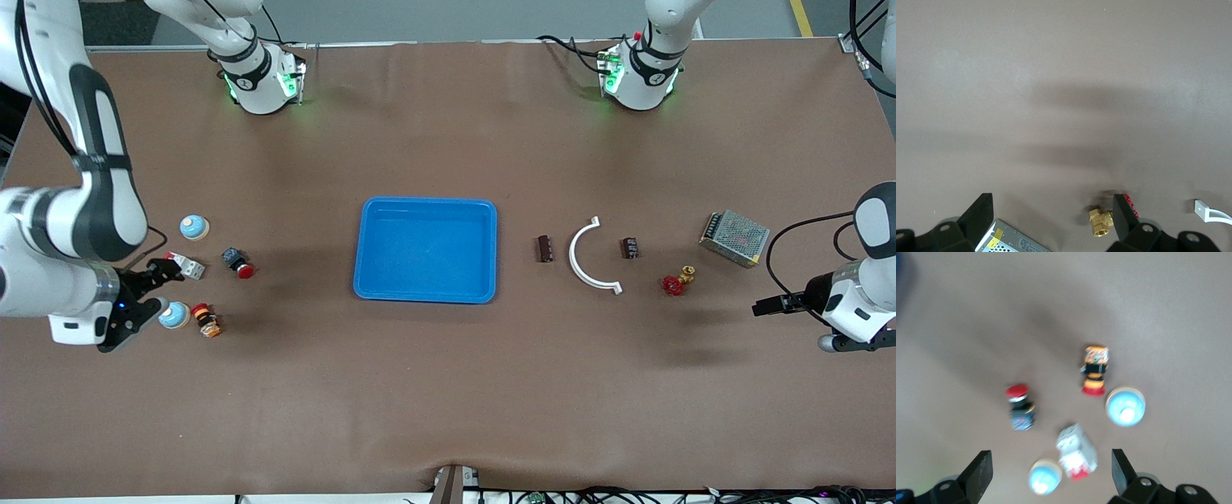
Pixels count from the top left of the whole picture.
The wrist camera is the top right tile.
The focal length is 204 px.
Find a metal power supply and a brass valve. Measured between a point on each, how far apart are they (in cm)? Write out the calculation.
Metal power supply: pixel (1014, 240), depth ≈ 31.7 cm
Brass valve: pixel (1102, 221), depth ≈ 31.2 cm
Difference across the image ≈ 14.0 cm
Depth difference = 31.7 - 31.2 = 0.5 cm
Total distance = sqrt(difference across the image^2 + depth difference^2) = sqrt(14.0^2 + 0.5^2) = 14.0 cm
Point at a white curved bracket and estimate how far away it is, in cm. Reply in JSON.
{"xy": [1211, 213], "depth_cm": 33.7}
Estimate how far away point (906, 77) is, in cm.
28.3
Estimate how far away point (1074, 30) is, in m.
0.282
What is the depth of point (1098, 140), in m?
0.315
